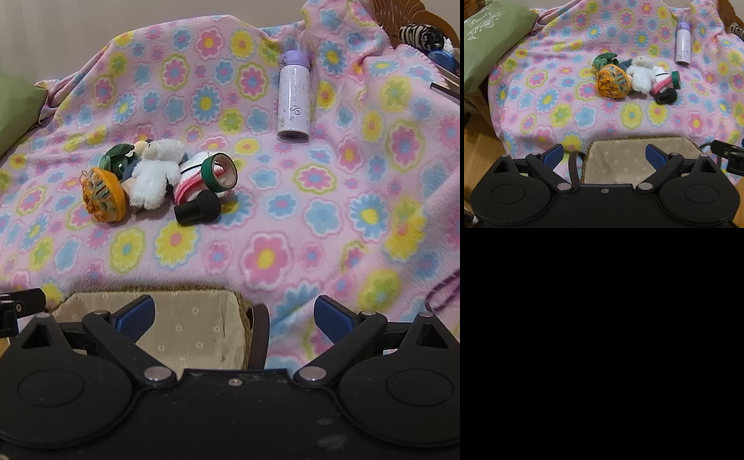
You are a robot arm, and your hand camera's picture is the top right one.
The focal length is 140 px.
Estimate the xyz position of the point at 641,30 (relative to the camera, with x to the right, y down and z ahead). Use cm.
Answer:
(14.6, -32.7, 45.4)

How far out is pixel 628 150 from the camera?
0.296m

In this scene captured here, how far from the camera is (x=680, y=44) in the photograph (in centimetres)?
43.8

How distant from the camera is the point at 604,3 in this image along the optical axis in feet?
1.337

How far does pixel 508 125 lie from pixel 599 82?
0.255 m

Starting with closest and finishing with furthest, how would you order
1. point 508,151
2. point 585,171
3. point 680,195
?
1. point 680,195
2. point 585,171
3. point 508,151

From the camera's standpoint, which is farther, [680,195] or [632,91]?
[632,91]

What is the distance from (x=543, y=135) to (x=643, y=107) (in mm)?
233

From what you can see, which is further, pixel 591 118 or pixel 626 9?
pixel 626 9

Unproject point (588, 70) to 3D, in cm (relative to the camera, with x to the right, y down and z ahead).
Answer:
(-5.0, -13.5, 41.6)

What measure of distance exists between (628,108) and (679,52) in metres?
0.360

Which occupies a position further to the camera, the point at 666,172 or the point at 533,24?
the point at 533,24

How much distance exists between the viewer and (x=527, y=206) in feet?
0.136

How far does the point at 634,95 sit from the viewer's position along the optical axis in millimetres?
333

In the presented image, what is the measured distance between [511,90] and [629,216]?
1.387ft

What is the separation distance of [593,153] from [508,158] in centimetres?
20.5

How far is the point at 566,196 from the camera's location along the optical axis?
53 mm

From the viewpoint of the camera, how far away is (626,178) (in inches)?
11.65

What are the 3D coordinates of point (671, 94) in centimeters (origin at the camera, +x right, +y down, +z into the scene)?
(16.3, -4.6, 30.5)

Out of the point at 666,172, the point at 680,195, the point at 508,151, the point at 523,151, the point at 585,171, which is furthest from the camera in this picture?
the point at 508,151

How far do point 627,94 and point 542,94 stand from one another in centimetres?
22.4

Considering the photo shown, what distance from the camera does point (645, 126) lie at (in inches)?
11.51

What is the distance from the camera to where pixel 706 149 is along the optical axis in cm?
26.8
